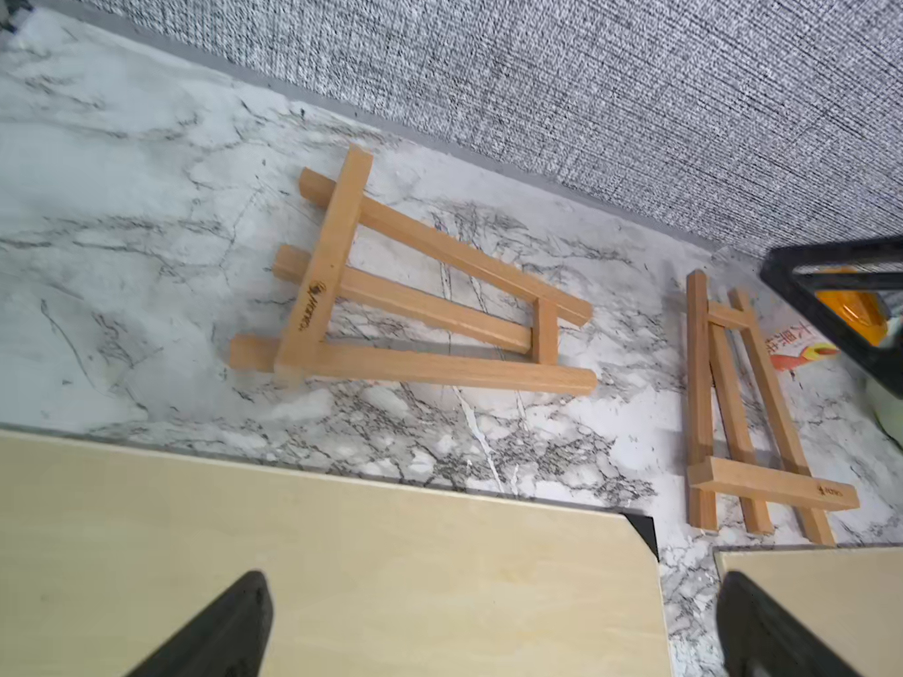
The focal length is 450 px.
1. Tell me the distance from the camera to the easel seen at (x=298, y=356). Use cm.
Roughly 27.2 cm from the viewpoint.
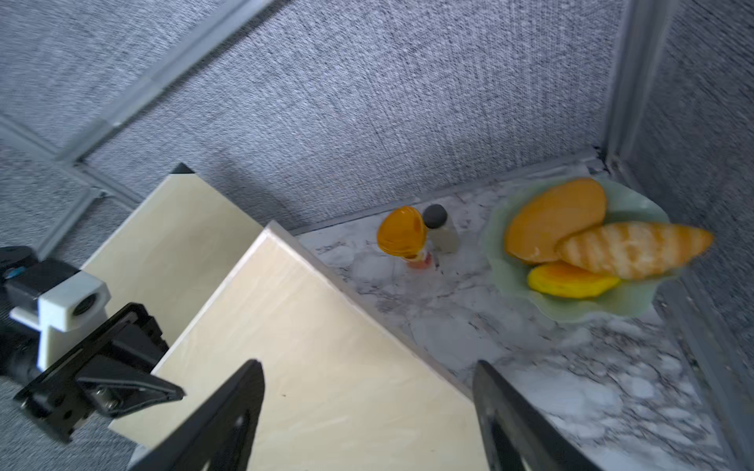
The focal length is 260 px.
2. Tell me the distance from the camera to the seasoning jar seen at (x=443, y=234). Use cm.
Roughly 49.5 cm from the viewpoint.
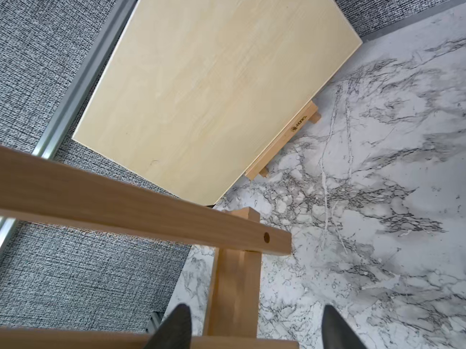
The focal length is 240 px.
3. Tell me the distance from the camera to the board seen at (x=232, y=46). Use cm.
Roughly 39.5 cm from the viewpoint.
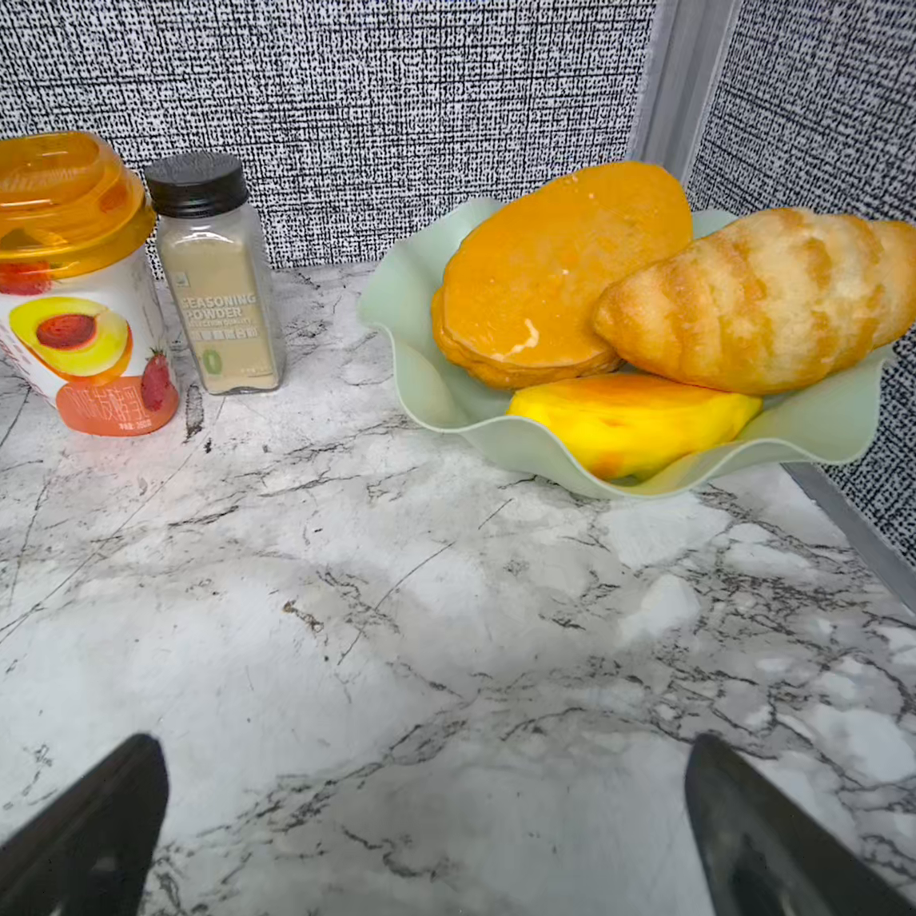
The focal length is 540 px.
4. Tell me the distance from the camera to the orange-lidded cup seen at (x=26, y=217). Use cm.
Roughly 20.7 cm from the viewpoint.
